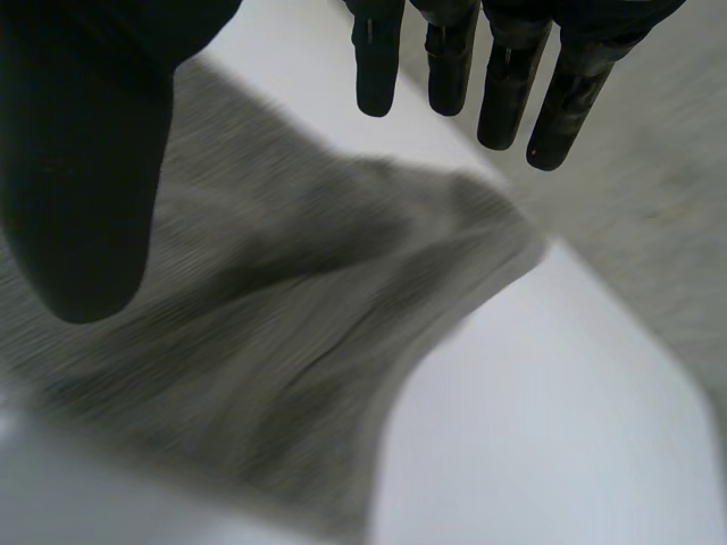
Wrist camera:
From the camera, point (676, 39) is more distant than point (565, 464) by 0.141 metres.
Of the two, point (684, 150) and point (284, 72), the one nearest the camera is point (284, 72).
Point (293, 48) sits 0.501 metres from the camera.
